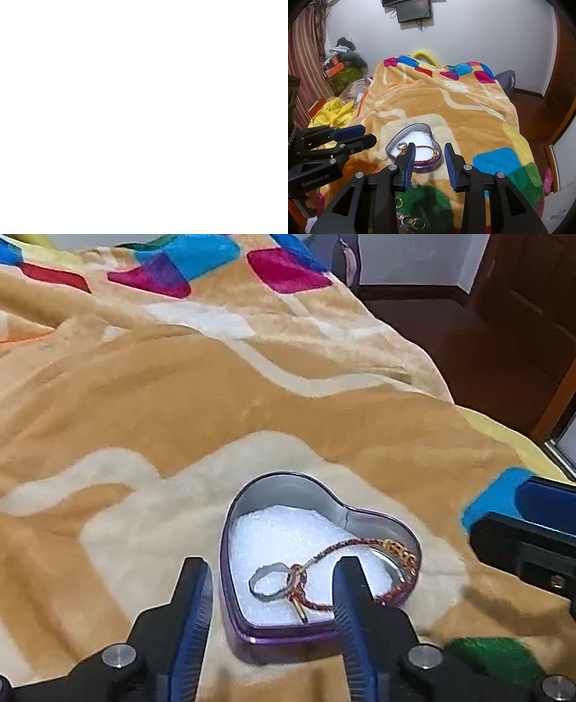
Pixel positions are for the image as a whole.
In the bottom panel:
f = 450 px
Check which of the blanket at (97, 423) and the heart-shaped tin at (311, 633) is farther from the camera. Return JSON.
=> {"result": "blanket"}
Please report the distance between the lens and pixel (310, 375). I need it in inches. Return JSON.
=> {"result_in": 13.7}
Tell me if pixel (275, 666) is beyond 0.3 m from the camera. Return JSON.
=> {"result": false}
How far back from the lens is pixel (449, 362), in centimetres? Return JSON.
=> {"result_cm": 167.0}
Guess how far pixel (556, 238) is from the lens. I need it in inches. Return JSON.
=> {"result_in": 58.0}
